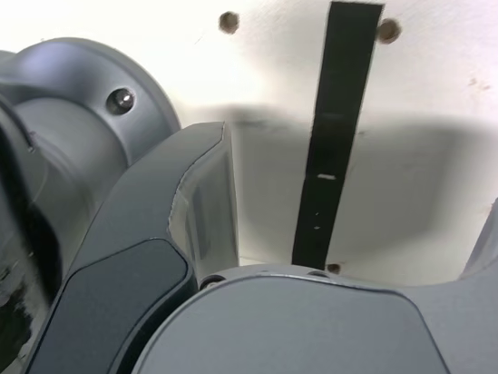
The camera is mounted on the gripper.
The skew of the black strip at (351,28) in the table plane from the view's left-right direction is 87 degrees.
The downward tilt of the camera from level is 53 degrees.
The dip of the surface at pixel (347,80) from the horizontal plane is 0 degrees.
